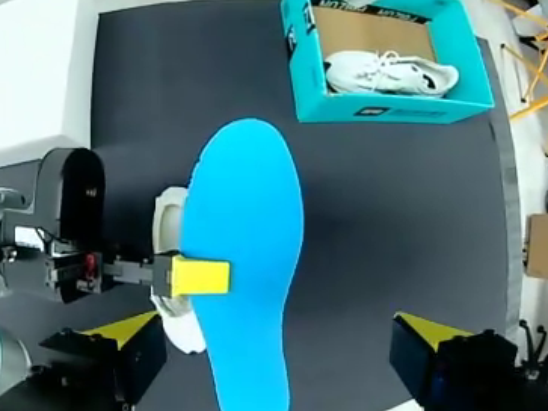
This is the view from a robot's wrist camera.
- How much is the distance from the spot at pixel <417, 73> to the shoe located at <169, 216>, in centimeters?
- About 52.9 cm.
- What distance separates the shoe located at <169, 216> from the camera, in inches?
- I'd say 18.6 in.
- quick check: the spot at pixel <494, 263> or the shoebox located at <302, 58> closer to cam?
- The shoebox located at <302, 58> is closer.
